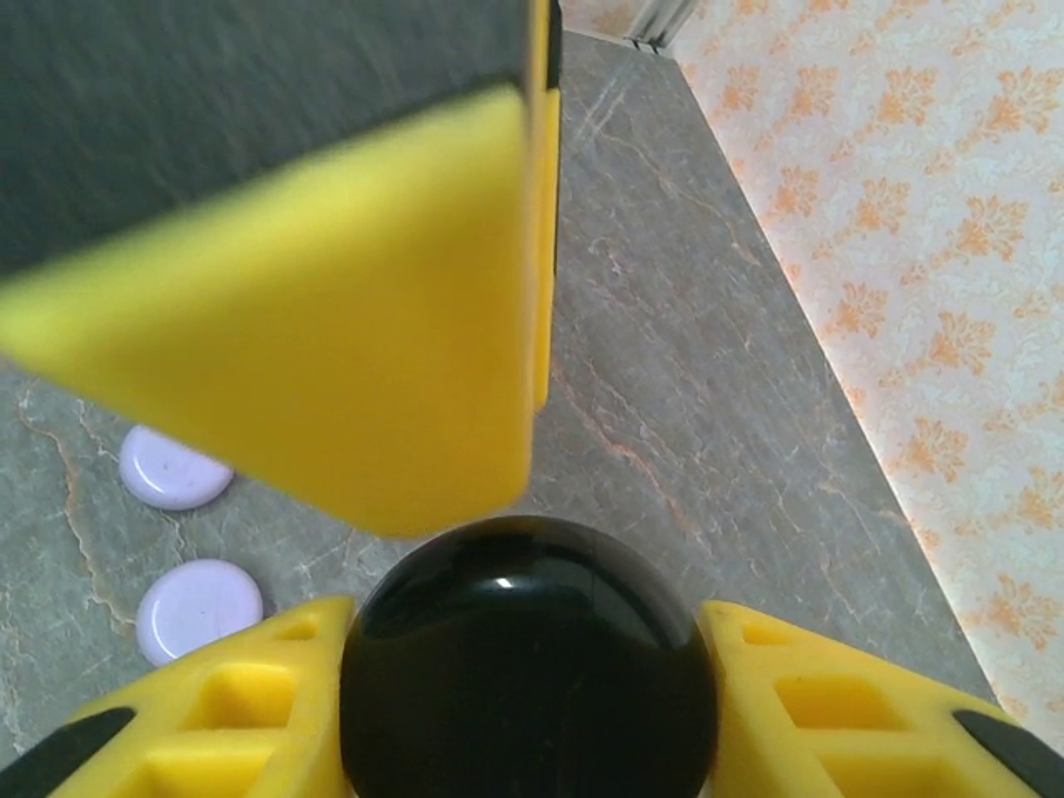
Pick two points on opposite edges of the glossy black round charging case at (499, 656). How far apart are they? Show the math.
Physical size ≈ 4.4 cm
Edge pixels: (343, 656), (710, 656)
Apparent size = 710 - 343 = 367 px
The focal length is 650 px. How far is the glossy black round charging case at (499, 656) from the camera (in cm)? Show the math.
Depth = focal length × physical size / apparent size = 650 × 4.4 / 367 = 7.8 cm
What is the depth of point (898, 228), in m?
0.58
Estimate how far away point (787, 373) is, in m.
0.58
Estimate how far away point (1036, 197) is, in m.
0.49
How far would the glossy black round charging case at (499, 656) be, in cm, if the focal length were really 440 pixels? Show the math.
Depth = focal length × physical size / apparent size = 440 × 4.4 / 367 = 5.3 cm
